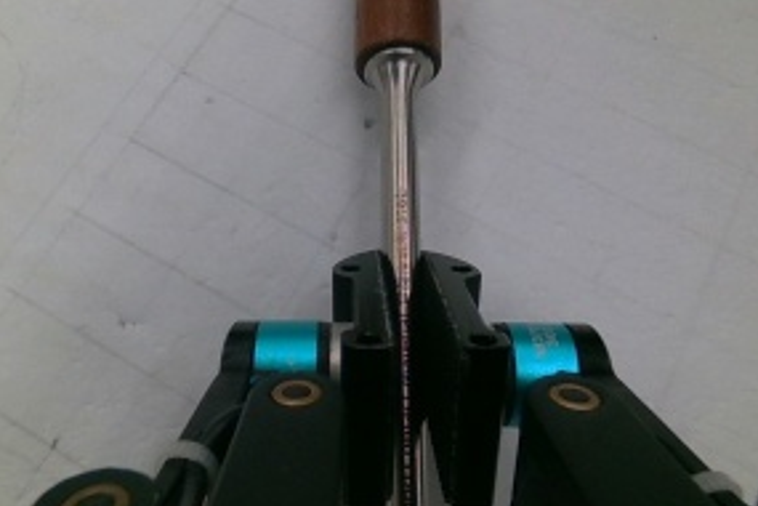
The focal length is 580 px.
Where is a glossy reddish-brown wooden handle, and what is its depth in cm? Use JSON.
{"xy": [397, 17], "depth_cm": 9.7}
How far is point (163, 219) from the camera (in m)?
0.117
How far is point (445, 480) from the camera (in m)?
0.078
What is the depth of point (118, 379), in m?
0.107
